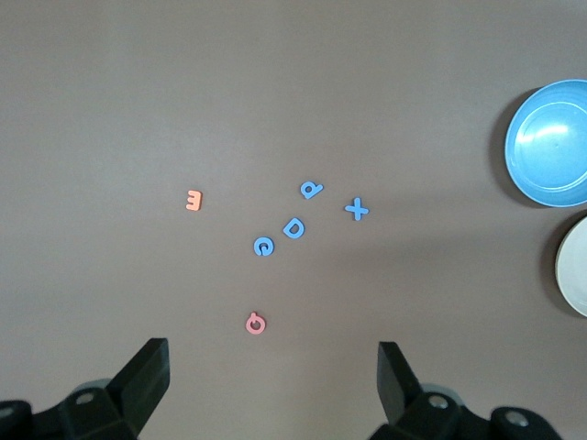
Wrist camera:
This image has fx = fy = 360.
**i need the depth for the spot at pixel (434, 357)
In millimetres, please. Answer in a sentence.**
The depth of the spot at pixel (434, 357) is 631mm.

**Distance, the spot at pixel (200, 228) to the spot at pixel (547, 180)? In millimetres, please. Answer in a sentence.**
The distance from the spot at pixel (200, 228) to the spot at pixel (547, 180) is 582mm.

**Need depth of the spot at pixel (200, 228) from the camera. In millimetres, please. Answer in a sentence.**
Looking through the camera, the spot at pixel (200, 228) is about 600mm away.

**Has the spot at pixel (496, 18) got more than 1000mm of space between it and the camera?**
No

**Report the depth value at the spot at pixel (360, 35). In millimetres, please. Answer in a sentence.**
Along the camera's viewing axis, the spot at pixel (360, 35) is 560mm out.

